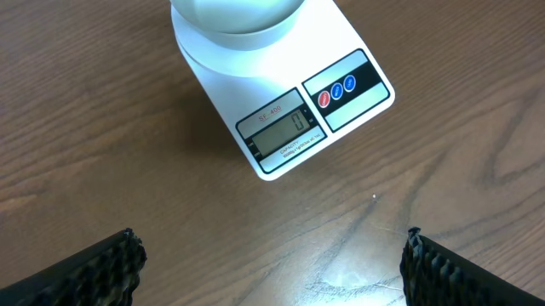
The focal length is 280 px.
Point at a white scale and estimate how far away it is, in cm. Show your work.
Pixel: (295, 90)
Opposite edges: (212, 101), (344, 18)
Span in pixels = √((344 - 212)² + (101 - 18)²) = 156 px
Physical span ≈ 15.0 cm
Depth = focal length × physical span / span in pixels = 280 × 15.0 / 156 = 26.9 cm
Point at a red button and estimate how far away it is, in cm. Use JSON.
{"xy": [324, 98], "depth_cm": 25.7}
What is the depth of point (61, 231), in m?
0.26
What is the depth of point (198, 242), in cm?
26.0
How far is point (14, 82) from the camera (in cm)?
28.8
